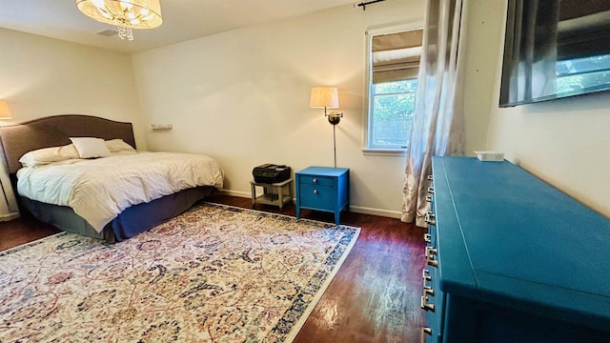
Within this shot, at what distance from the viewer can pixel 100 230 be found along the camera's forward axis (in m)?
2.43

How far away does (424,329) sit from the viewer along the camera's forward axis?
0.91 meters

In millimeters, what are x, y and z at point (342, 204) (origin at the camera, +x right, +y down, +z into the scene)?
(448, 391, 3018)

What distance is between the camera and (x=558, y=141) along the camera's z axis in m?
1.13

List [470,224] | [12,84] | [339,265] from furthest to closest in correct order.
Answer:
[12,84]
[339,265]
[470,224]

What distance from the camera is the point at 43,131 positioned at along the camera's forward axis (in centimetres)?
354

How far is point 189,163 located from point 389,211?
8.81 feet

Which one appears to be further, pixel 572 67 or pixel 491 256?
pixel 572 67

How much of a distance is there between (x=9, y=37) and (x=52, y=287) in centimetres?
343

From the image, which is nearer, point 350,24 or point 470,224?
point 470,224

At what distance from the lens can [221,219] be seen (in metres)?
3.14

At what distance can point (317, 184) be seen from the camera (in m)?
2.91

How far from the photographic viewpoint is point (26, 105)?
135 inches

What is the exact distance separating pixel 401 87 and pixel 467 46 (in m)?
0.68

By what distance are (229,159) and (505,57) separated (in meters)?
3.51

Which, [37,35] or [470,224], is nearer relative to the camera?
[470,224]

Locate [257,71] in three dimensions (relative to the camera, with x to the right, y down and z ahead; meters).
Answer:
(-0.66, -1.38, 3.52)

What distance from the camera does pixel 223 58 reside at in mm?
3730

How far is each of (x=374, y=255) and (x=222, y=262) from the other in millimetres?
1340

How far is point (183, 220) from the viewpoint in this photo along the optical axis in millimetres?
3145

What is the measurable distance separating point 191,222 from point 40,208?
6.01 feet

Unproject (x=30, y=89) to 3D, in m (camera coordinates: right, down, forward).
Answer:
(-3.74, -1.12, 3.46)

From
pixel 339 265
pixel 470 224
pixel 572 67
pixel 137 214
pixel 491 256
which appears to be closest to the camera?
pixel 491 256
